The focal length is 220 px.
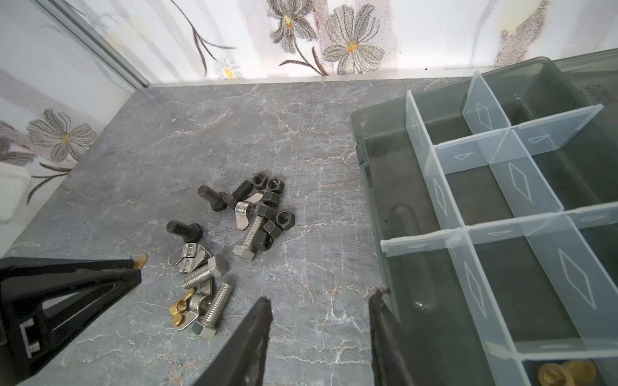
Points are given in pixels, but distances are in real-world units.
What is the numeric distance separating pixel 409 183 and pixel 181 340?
30.6 centimetres

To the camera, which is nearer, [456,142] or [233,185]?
[456,142]

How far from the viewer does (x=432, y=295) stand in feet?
0.638

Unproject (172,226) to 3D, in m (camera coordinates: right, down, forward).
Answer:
(-0.180, 0.049, 0.271)

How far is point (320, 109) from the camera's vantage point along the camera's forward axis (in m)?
0.344

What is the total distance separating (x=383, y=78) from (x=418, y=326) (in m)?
0.309

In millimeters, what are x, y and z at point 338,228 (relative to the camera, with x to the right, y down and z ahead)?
(25, 47, 250)

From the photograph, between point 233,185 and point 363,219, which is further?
point 233,185

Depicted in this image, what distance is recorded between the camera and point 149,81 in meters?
0.603

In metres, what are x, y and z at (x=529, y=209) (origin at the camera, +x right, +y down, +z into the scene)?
(0.176, 0.019, 0.180)

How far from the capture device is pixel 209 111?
0.431 m

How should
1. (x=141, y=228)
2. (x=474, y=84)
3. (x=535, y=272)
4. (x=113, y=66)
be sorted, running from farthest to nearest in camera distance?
(x=113, y=66) → (x=141, y=228) → (x=474, y=84) → (x=535, y=272)

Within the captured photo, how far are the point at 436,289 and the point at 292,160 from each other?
0.220 m

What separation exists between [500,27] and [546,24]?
46 millimetres

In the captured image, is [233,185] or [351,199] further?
[233,185]

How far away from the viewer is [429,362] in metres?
0.176

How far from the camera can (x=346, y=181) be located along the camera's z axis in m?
0.273

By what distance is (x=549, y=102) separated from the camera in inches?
8.51

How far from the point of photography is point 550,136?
196 millimetres

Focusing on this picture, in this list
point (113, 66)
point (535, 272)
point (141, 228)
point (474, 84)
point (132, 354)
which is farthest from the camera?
point (113, 66)

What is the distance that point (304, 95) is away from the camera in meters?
0.369

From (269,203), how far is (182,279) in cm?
14.6

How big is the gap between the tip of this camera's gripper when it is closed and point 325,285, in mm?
141

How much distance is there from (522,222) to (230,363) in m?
0.195

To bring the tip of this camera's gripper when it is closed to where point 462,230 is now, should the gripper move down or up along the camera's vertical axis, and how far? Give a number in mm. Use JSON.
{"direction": "up", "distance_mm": 19}

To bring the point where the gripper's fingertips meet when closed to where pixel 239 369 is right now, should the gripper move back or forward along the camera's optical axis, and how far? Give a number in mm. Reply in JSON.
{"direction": "back", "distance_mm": 33}

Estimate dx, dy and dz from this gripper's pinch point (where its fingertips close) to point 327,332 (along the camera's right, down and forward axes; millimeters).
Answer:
(11, 81, 114)
